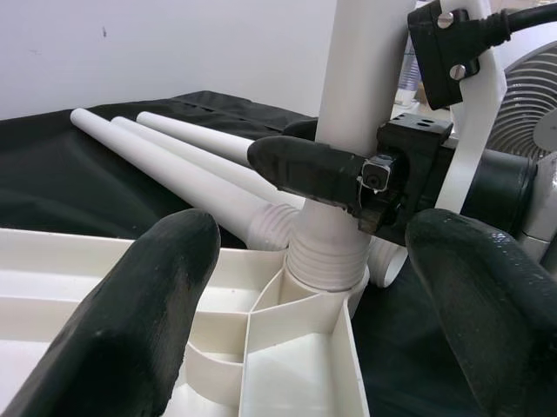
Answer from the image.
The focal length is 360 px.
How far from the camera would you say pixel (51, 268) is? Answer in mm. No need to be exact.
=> Approximately 229 millimetres.
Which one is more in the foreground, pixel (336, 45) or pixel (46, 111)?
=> Pixel (336, 45).
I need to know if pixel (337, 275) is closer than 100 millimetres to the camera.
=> No.
